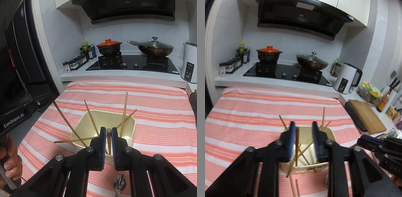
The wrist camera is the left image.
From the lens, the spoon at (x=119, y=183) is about 0.20 m away.
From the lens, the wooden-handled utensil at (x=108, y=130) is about 0.12 m away.
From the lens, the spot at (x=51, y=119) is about 0.52 m away.
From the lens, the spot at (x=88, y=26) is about 0.99 m away.
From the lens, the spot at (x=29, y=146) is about 0.39 m away.
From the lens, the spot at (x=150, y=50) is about 0.59 m away.
